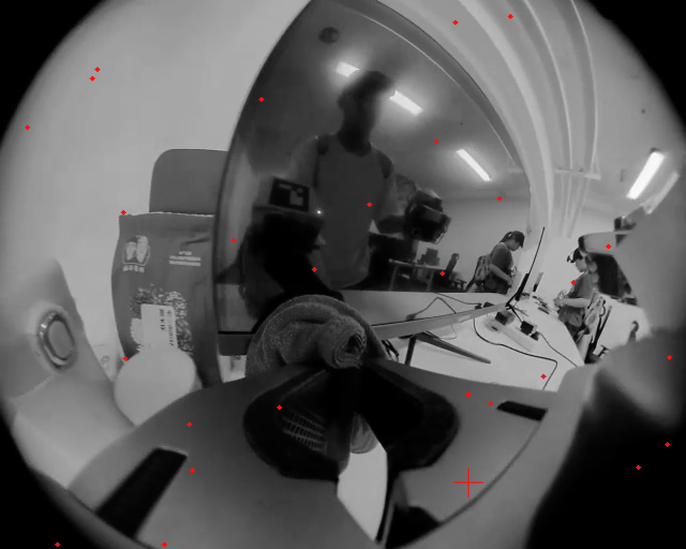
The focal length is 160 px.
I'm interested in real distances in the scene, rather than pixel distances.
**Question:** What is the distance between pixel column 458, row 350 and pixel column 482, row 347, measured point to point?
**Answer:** 13.7 cm.

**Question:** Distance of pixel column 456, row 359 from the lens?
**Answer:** 32.6 cm.

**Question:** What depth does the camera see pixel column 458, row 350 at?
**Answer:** 32.3 cm.

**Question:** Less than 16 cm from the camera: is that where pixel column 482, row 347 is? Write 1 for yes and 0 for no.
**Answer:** 0

